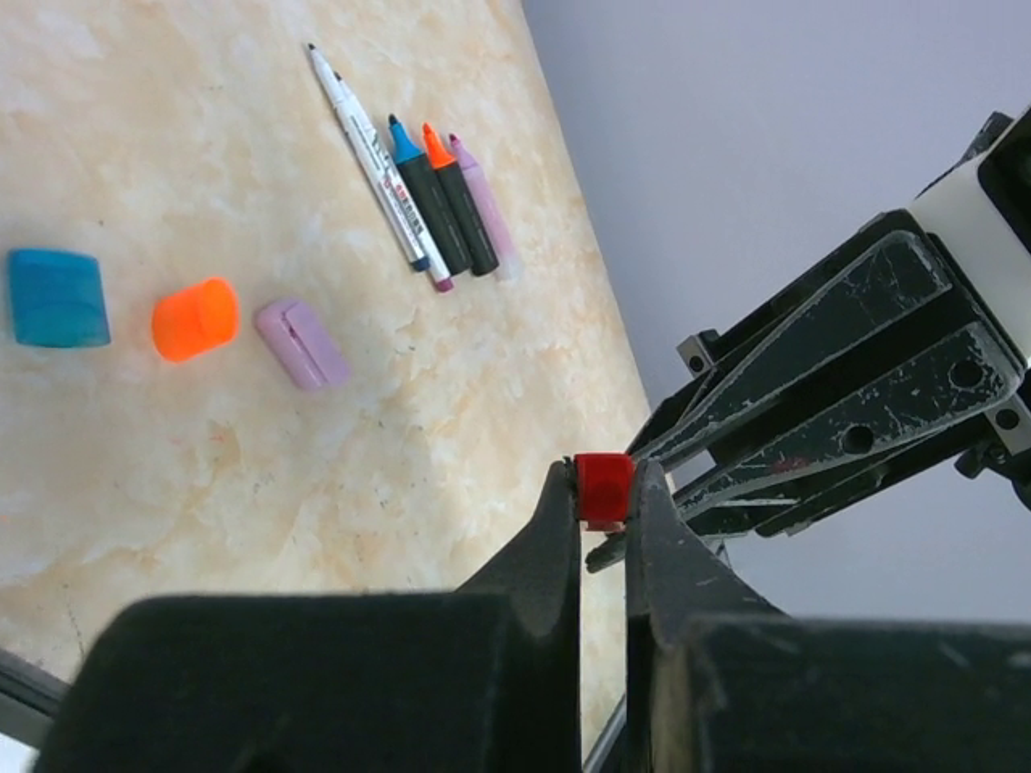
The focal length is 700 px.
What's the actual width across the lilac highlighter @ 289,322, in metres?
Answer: 0.023 metres
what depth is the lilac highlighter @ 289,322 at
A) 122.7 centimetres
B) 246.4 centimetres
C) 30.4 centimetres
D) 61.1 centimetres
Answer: C
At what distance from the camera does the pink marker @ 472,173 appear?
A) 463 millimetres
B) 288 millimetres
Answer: A
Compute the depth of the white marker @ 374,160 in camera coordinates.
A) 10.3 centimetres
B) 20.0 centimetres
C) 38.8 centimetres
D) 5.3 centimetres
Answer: C
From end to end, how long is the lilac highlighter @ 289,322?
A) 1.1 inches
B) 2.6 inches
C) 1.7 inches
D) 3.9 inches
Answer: C
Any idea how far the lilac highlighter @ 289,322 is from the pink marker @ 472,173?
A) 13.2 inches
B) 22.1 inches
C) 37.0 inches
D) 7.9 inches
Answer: D
